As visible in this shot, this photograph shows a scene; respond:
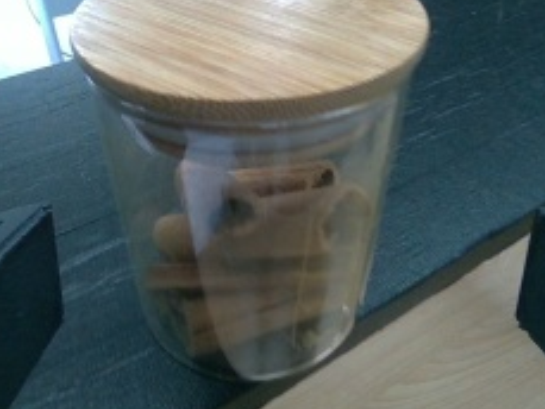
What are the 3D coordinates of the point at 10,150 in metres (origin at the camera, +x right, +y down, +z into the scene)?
(-0.106, -0.022, 0.203)

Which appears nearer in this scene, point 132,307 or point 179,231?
point 179,231

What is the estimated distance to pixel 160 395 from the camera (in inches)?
5.10

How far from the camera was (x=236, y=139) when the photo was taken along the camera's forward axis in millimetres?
81

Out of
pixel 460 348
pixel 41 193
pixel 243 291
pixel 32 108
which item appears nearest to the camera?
pixel 243 291

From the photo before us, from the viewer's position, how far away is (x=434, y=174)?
19.7 centimetres

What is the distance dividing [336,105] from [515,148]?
0.515 feet

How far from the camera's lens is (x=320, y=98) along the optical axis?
0.252 feet

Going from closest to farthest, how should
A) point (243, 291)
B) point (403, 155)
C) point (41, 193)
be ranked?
point (243, 291) → point (41, 193) → point (403, 155)

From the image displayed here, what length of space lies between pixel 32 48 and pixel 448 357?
2086mm

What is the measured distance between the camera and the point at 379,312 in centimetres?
15.5

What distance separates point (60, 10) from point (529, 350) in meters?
1.669

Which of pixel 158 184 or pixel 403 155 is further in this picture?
pixel 403 155

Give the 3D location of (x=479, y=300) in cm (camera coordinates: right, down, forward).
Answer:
(16.4, 7.7, 42.1)

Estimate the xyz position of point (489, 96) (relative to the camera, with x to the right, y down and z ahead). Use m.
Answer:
(0.098, -0.049, 0.238)

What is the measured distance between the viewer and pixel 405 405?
14.02 inches

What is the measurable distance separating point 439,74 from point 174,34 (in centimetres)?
19.0

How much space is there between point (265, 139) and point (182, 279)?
1.72 inches

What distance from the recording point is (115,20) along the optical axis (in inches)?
3.74

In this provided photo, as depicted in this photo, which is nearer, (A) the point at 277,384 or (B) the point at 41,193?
(A) the point at 277,384

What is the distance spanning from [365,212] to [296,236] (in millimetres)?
17

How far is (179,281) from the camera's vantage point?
11.2cm

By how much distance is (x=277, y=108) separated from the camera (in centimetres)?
7.6
